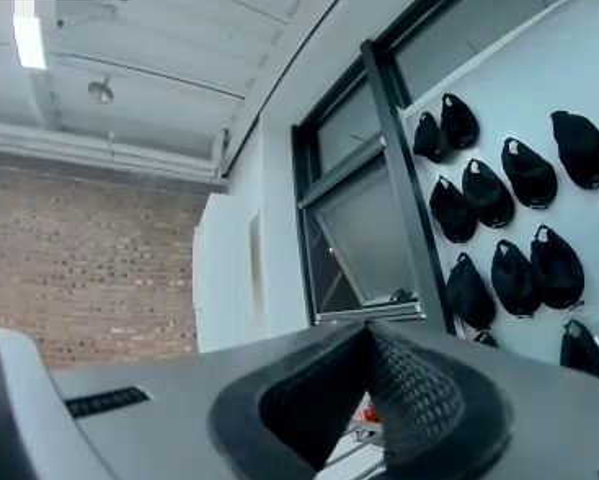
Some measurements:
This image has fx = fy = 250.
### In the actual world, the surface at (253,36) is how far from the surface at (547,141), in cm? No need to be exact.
The distance is about 186 centimeters.

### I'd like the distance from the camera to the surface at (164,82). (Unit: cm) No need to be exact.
About 179 centimeters.

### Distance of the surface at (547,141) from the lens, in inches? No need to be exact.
It's 19 inches away.

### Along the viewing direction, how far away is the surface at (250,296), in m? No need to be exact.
I'd estimate 1.52 meters.

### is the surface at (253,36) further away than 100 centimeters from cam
Yep

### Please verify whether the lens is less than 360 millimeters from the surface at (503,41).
Nope

